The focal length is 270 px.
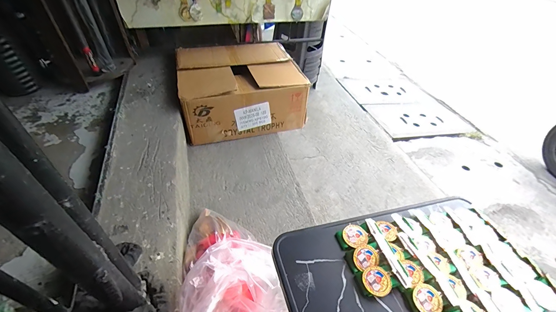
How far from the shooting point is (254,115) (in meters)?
1.223

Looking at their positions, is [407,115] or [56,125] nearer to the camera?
[56,125]

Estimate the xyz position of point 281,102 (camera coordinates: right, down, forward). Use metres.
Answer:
(0.015, -0.242, 1.218)

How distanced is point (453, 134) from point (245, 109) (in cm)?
181.9

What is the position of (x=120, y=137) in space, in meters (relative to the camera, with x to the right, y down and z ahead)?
(-0.594, -0.071, 1.010)

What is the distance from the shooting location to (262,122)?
1.261 m

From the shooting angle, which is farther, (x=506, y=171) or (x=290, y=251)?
(x=506, y=171)

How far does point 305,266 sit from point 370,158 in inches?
54.13

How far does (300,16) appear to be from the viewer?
1.434 m

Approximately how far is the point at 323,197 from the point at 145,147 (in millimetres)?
872

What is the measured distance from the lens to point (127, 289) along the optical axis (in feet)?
1.590

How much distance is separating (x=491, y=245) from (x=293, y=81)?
0.960 meters

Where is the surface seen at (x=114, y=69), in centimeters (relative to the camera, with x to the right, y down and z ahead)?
(-79.2, -41.9, 130.0)

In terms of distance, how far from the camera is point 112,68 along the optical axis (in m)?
1.288

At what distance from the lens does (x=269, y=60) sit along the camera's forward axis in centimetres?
137.2

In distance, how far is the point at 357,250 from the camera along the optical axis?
0.388 metres

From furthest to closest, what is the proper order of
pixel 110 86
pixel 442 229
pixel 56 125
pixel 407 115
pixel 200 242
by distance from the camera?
1. pixel 407 115
2. pixel 110 86
3. pixel 56 125
4. pixel 200 242
5. pixel 442 229

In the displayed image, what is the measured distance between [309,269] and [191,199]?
76.9 cm

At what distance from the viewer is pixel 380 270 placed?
1.214ft

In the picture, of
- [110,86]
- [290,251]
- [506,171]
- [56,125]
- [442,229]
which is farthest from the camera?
[506,171]

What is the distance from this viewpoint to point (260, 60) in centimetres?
136.6

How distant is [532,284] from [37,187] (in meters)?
0.642

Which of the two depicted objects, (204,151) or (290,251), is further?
(204,151)
